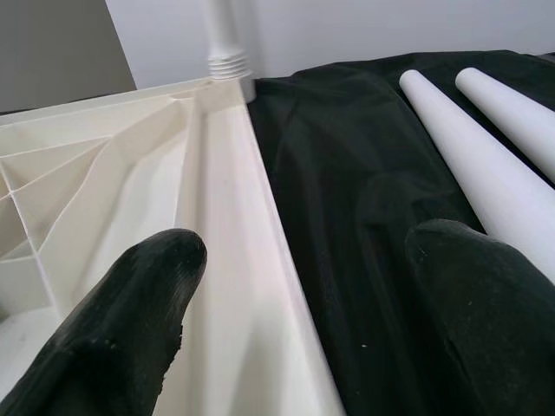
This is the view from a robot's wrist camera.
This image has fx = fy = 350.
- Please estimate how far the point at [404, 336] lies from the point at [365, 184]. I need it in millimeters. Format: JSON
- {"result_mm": 113}
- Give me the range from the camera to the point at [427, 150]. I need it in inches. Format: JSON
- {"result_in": 9.9}
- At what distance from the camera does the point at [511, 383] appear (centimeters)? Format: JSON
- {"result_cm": 6.4}
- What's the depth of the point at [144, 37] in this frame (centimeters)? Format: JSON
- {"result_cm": 47.8}
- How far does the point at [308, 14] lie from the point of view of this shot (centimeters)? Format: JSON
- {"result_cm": 43.1}
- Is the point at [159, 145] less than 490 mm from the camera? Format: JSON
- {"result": true}
